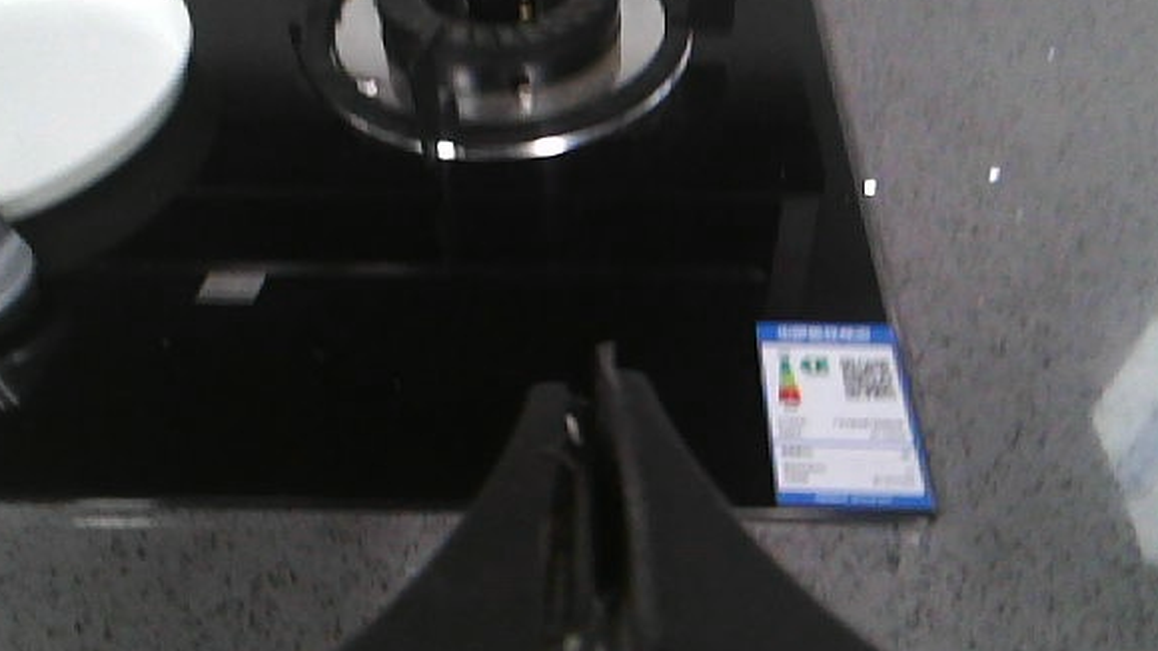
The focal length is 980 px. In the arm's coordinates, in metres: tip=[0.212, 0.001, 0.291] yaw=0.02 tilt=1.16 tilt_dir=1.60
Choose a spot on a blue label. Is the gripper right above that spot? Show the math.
Blue label: at (843, 416)
Spot straight below the gripper: below the picture
Gap right in the picture ≈ 0.074 m
Gap up in the picture ≈ 0.114 m
Picture right, in the arm's axes = (cos(yaw), sin(yaw)) = (cos(0.02), sin(0.02)) = (1.000, 0.020)
Picture up, in the arm's axes = (-sin(yaw), cos(yaw)) = (-0.020, 1.000)
Move = gap right * picture right + gap up * picture up = 0.074 * (1.000, 0.020) + 0.114 * (-0.020, 1.000) = (0.072, 0.115) m
Goal = tip + move = (0.212, 0.001) + (0.072, 0.115) = (0.284, 0.116) m
Length of the move = sqrt(0.072^2 + 0.115^2) = 0.136 m
Lined up (within 0.02 m)? 0.136 >= 0.02, so no
